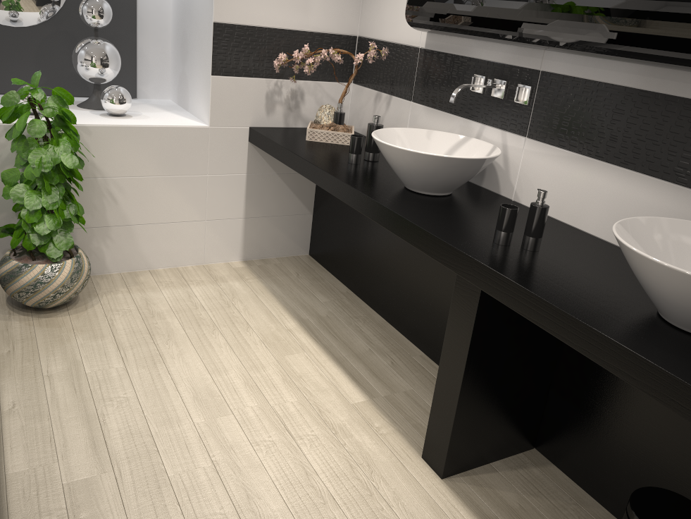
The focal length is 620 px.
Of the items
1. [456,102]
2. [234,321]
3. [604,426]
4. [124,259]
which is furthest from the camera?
[124,259]

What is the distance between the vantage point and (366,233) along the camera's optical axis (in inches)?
137

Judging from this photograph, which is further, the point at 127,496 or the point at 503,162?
the point at 503,162

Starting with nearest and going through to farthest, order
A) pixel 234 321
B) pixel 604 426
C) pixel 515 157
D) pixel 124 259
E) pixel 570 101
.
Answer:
1. pixel 604 426
2. pixel 570 101
3. pixel 515 157
4. pixel 234 321
5. pixel 124 259

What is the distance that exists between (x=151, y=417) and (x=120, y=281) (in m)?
1.25

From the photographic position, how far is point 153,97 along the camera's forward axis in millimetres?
4099

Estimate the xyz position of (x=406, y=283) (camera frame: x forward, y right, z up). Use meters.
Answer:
(3.19, 0.31, -0.12)

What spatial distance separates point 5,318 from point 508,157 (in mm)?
2454

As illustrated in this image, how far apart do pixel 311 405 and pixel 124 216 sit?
1.61 m

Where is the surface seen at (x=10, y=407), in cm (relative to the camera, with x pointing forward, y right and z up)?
(239, -127, -56)

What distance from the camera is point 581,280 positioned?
1.94 m

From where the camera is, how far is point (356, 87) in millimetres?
3784

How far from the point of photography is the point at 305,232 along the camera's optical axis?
4.07 metres

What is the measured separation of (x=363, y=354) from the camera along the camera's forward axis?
120 inches

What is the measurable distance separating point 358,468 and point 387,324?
1161mm

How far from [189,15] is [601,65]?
2401 millimetres

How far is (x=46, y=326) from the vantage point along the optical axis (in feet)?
9.66

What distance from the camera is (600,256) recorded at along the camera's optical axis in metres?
2.18

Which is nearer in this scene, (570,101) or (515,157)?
(570,101)

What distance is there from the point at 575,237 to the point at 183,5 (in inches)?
107

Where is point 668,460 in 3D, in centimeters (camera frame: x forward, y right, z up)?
(201, 103, -64)

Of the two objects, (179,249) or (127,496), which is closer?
(127,496)

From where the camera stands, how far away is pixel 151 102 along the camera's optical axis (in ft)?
13.0
